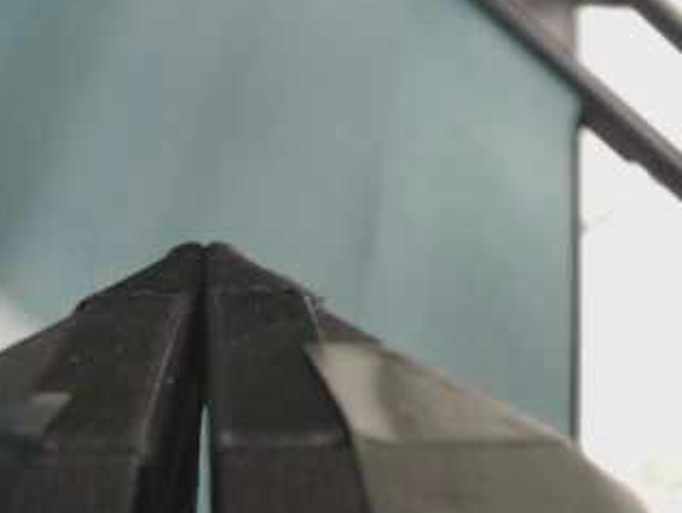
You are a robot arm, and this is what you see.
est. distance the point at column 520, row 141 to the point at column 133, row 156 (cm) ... 26.2
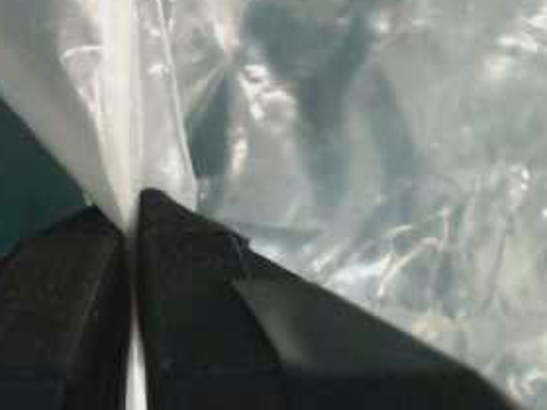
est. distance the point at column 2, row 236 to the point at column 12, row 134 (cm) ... 1.7
